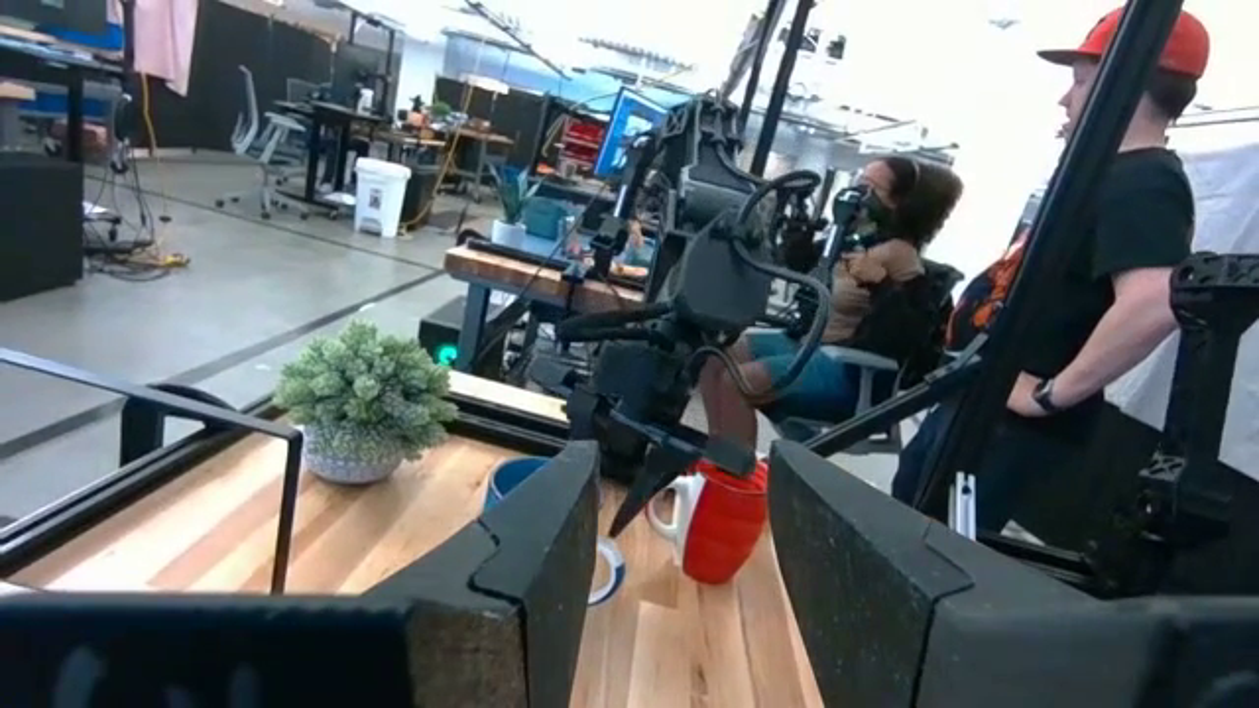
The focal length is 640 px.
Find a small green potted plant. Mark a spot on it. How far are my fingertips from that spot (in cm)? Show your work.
Where the fingertips would meet: pixel (693, 470), depth ~ 11.0 cm
Small green potted plant: pixel (364, 384), depth ~ 52.9 cm
Forward = object depth - fingertip depth = 52.9 - 11.0 = 41.9 cm
Right of the fingertips ~ -23.4 cm
Down from the fingertips ~ 0.2 cm
Distance = sqrt(forward**2 + right**2 + down**2) = sqrt(41.9**2 + (-23.4)**2 + 0.2**2) = 48.0 cm
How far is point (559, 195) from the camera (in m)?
2.254
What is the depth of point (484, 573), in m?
0.063
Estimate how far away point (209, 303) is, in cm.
323.0
